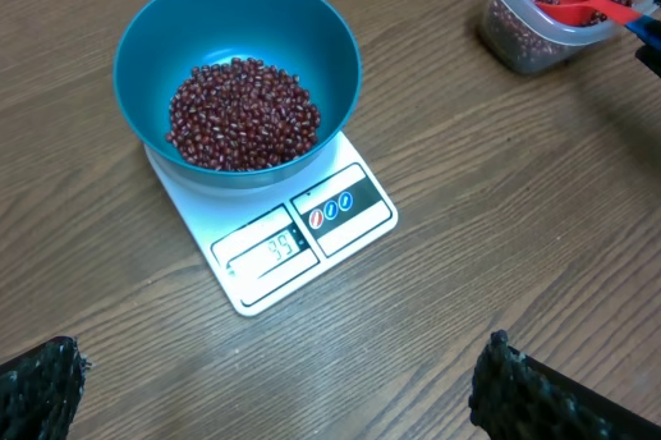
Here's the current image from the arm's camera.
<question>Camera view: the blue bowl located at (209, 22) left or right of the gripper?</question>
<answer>Left.</answer>
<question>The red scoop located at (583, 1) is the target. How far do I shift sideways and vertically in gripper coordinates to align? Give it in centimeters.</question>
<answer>Right: 26.2 cm, up: 8.1 cm.</answer>
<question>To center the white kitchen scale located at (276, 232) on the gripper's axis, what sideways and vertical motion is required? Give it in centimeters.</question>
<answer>Left: 0.7 cm, down: 8.5 cm.</answer>
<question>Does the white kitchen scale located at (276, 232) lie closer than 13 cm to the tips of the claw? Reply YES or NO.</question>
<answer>NO.</answer>
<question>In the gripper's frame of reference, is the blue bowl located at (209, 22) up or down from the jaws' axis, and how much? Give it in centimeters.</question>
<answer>Up: 6.4 cm.</answer>
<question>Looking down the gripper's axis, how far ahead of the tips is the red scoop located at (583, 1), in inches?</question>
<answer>Roughly 13.3 in.</answer>
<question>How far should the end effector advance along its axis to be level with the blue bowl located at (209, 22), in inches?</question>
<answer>Roughly 11.7 in.</answer>
